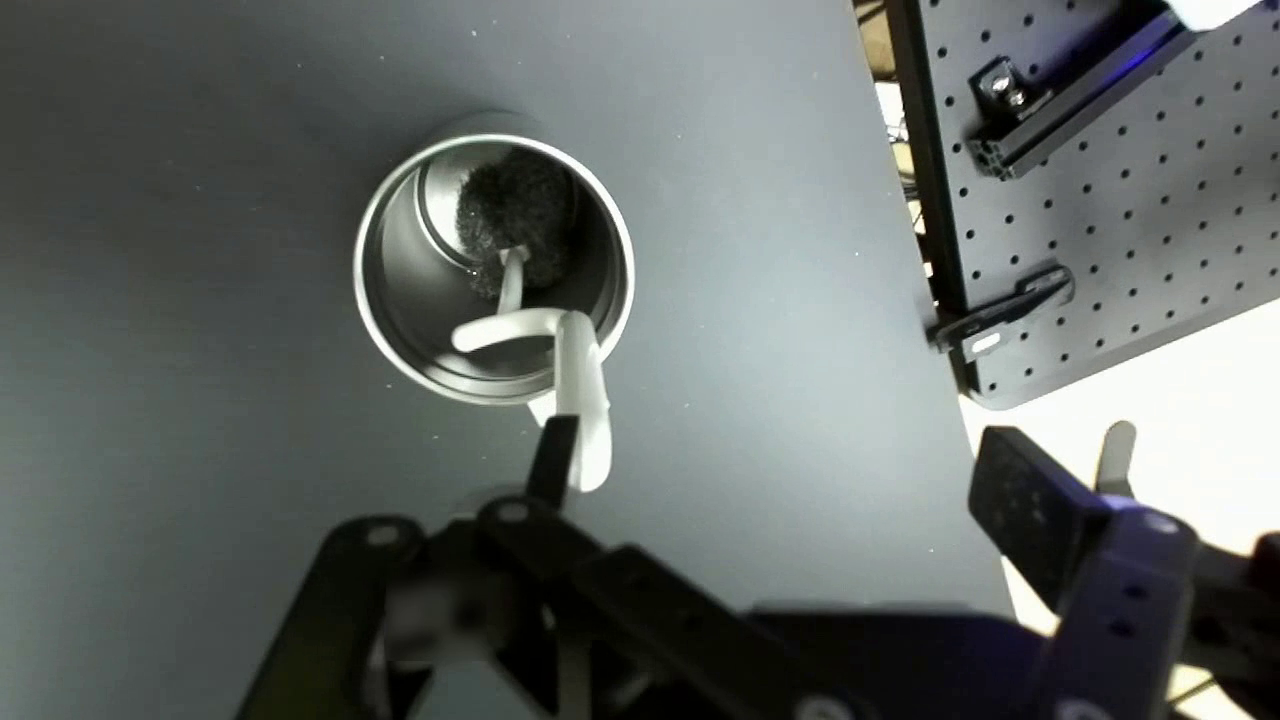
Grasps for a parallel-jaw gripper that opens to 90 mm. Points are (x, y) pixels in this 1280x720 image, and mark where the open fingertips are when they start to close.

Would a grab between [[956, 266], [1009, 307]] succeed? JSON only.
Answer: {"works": false, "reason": "finger_hits_object"}

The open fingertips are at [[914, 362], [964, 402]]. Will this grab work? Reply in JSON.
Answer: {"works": false, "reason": "misses"}

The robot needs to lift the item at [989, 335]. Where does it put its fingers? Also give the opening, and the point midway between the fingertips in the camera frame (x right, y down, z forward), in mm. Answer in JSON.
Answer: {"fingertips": [[1004, 269], [1004, 355]], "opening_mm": 65, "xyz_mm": [256, -36, 522]}

